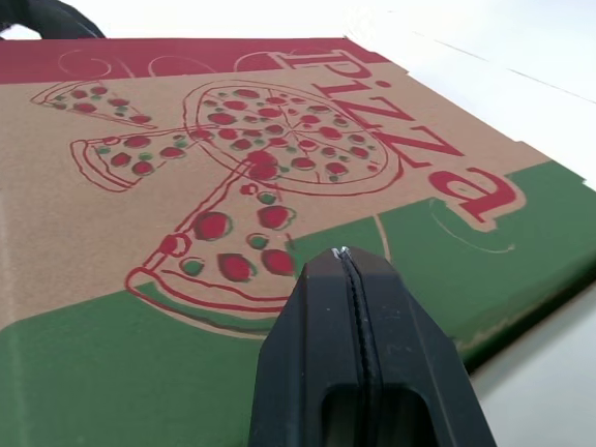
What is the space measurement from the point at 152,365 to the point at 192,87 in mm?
145

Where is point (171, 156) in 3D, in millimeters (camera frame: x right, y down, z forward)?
(-48, -25, 154)

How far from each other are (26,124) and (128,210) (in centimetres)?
6.5

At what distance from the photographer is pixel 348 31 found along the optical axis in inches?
15.19

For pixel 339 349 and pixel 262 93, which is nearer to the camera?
pixel 339 349

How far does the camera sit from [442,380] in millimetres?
60

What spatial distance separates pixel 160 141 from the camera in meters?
0.160

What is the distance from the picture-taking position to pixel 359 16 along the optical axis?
403 millimetres

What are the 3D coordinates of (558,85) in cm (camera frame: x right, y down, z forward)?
(19.8, -10.5, 29.9)

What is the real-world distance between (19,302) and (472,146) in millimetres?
187

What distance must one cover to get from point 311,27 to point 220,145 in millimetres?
290

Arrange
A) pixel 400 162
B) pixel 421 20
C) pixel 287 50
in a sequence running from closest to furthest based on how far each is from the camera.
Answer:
pixel 400 162 < pixel 287 50 < pixel 421 20

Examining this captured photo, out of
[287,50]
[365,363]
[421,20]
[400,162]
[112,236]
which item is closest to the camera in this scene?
[365,363]

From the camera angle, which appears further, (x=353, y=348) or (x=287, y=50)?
(x=287, y=50)

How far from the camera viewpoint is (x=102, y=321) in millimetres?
99

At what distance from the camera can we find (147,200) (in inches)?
5.25

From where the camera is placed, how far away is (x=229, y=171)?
0.152 metres

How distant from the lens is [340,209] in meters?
0.145

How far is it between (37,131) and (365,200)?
0.125 meters

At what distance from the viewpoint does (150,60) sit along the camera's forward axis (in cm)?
21.3

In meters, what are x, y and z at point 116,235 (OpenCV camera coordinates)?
(-0.053, 0.003, 0.120)

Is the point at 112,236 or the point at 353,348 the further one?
the point at 112,236

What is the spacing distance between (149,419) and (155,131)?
115 millimetres
